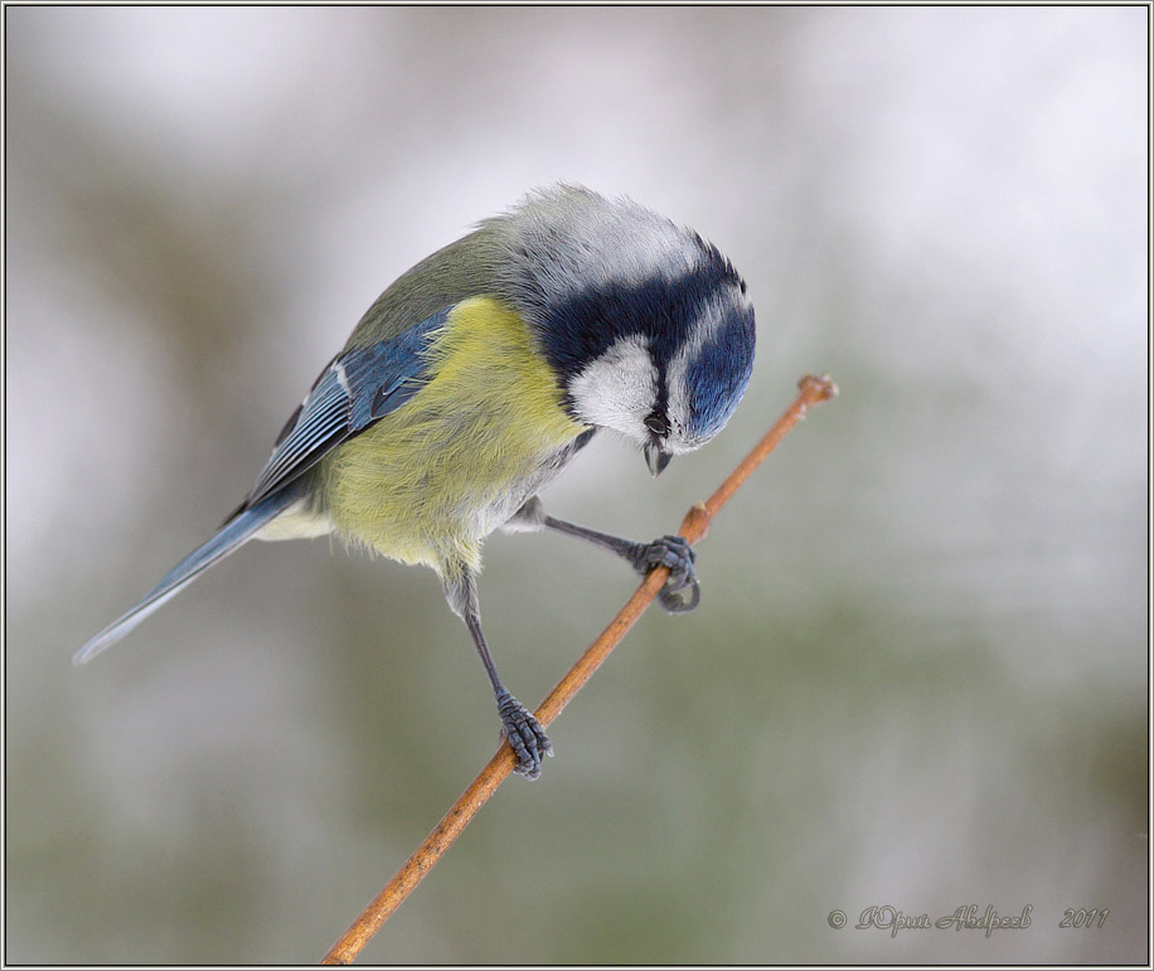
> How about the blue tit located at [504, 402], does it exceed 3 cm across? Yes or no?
Yes.
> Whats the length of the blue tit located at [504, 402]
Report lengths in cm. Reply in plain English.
Somewhere around 10.8 cm.
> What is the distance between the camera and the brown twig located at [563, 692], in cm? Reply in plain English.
Approximately 19.4 cm.
